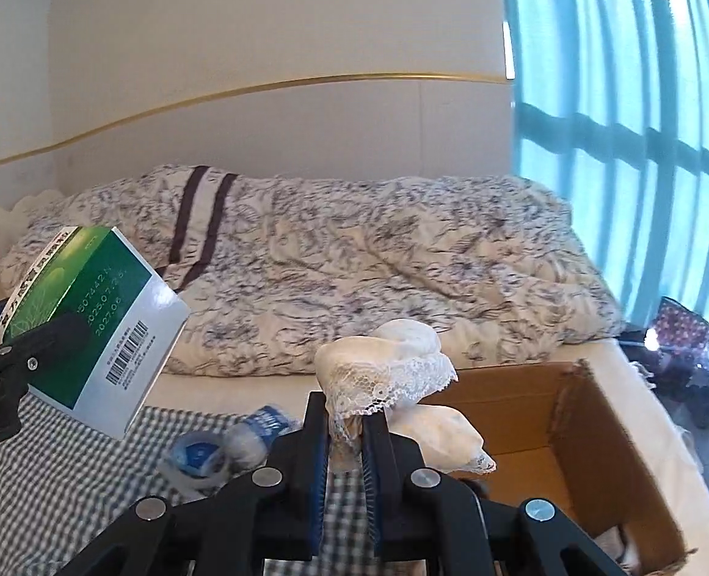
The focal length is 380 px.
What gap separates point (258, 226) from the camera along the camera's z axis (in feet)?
3.298

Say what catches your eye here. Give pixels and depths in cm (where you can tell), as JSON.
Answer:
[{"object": "cardboard box", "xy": [589, 429], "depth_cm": 33.2}, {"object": "checked cloth", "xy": [57, 477], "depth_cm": 38.9}, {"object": "white lace cloth", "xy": [387, 374]}, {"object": "flowered quilt", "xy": [344, 276], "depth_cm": 82.6}]

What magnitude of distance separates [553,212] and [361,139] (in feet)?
2.253

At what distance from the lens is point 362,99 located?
115.6cm

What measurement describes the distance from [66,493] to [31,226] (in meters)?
0.890

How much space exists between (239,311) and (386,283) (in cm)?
29.7

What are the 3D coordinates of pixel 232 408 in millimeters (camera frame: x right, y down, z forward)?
(-198, 196, 572)

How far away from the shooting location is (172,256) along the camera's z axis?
88.5 centimetres

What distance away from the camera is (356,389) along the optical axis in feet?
0.364

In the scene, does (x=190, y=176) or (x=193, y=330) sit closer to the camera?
(x=193, y=330)

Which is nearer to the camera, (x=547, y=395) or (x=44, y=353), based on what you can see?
(x=44, y=353)

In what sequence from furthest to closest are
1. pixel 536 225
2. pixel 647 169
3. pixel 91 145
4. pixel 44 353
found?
pixel 91 145
pixel 647 169
pixel 536 225
pixel 44 353

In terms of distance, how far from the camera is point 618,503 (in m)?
0.246

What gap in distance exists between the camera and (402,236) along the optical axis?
804 millimetres

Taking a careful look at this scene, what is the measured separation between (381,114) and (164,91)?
2.793ft

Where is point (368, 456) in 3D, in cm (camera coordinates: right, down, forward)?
(0.4, 4.1, 8.6)

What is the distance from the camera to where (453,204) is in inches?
32.11

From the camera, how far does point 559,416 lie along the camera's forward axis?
1.285 ft
